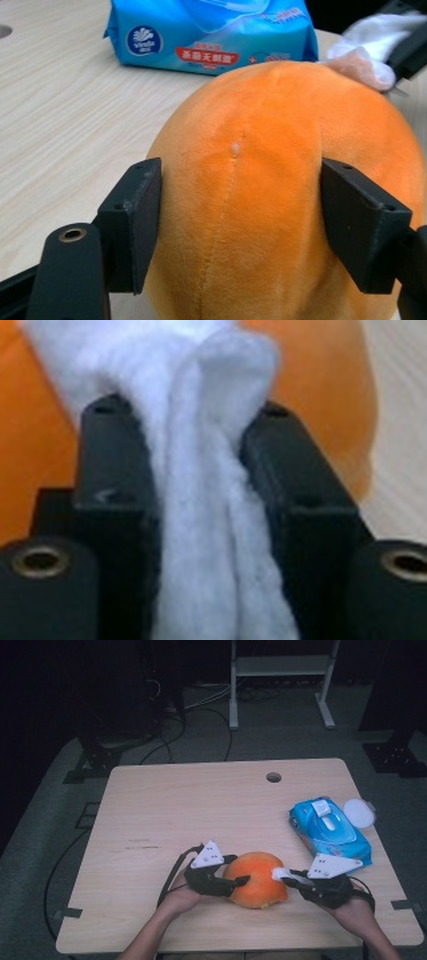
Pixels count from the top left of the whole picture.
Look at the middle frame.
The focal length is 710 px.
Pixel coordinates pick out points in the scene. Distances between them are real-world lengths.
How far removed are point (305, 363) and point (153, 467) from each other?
0.041m

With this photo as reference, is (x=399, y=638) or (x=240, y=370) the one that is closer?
(x=399, y=638)

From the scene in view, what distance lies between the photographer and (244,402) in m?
0.096

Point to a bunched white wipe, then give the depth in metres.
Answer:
[156, 357], 0.094 metres

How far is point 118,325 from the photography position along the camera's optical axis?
99 millimetres

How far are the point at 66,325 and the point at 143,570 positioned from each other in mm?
42

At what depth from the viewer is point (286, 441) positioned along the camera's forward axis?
9.2cm

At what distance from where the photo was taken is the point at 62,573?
6.7 cm

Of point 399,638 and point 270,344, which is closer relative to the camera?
point 399,638

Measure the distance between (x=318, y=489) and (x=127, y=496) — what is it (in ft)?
0.071

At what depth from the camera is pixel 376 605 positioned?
0.223 feet

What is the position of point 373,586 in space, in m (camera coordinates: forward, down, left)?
(0.070, 0.010, -0.015)

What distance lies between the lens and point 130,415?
9.4 cm

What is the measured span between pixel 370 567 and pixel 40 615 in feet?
0.106

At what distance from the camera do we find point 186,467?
0.279 feet

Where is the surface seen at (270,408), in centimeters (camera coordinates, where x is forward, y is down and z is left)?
(10.1, -1.0, -0.8)

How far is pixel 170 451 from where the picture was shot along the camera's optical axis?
8.7cm
